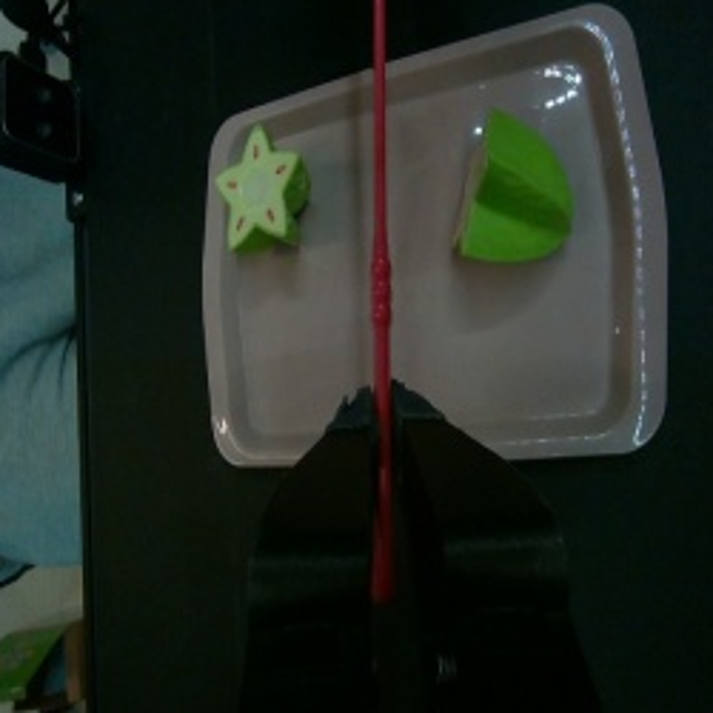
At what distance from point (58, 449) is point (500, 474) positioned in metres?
0.481

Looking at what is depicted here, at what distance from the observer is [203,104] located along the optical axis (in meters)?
0.277

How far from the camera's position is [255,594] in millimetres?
71

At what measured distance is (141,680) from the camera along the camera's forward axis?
0.256m

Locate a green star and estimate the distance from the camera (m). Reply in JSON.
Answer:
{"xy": [255, 186], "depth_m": 0.228}

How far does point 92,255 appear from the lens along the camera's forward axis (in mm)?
295

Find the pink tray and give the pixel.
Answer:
[423, 392]

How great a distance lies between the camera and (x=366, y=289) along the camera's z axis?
23.3 centimetres

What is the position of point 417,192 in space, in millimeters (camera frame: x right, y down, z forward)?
(31, -62, 227)

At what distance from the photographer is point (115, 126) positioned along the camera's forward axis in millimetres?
298

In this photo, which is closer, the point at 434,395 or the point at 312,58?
the point at 434,395

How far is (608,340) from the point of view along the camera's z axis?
194mm

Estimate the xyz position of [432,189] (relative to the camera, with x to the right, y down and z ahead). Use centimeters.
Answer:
(3.8, -6.3, 22.5)

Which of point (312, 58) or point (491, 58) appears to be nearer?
point (491, 58)

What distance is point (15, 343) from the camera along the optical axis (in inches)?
17.59

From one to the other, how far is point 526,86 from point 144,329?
0.238m

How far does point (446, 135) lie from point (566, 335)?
0.094m

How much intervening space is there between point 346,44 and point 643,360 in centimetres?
19.4

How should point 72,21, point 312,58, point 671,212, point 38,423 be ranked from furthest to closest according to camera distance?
point 38,423 → point 72,21 → point 312,58 → point 671,212

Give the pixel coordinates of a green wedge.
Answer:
(514, 192)
